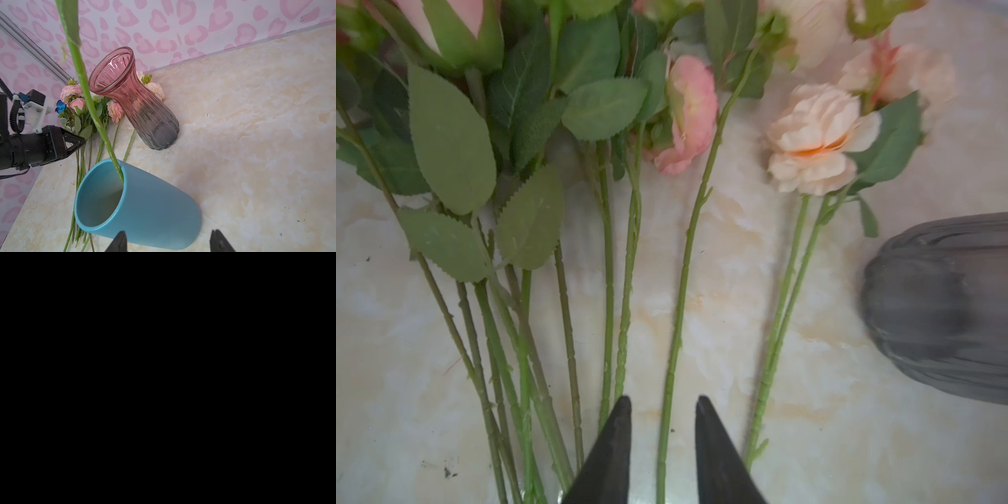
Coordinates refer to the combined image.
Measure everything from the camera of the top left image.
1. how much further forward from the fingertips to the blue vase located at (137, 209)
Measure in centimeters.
6
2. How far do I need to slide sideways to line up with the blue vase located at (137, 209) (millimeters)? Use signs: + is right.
-29
